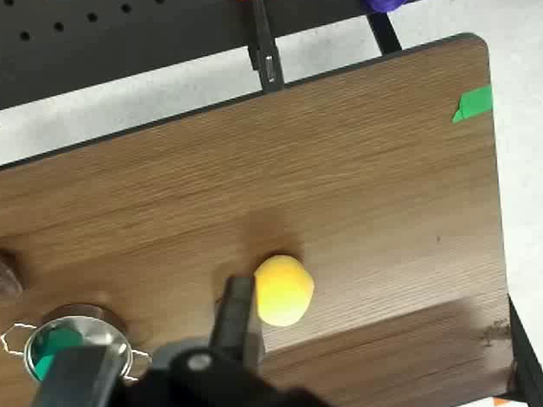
Operator: Need depth of pixel (x=4, y=301) from the camera.
Robot: 0.613 m, roughly.
Operator: Need depth of pixel (x=448, y=120) from the camera.
Robot: 0.571 m, roughly.
Operator: Need depth of pixel (x=510, y=59) from the camera.
Robot: 1.247 m, roughly.
Operator: Need depth of pixel (x=291, y=21) from the camera.
Robot: 0.514 m, roughly.
Operator: Need depth of pixel (x=482, y=362) from the camera.
Robot: 0.715 m, roughly.
